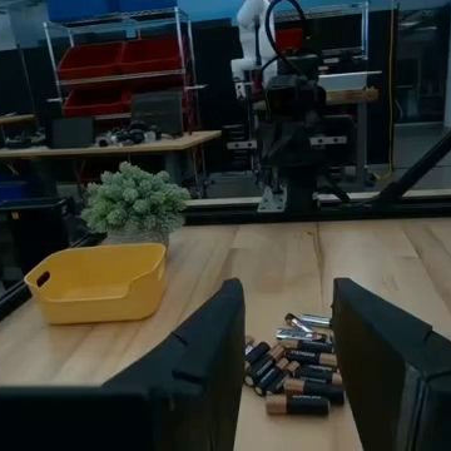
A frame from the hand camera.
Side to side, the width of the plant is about 14.1 cm.
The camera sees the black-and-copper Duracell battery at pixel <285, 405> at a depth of 31.4 cm.
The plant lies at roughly 56.5 cm from the camera.
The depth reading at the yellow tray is 54.6 cm.
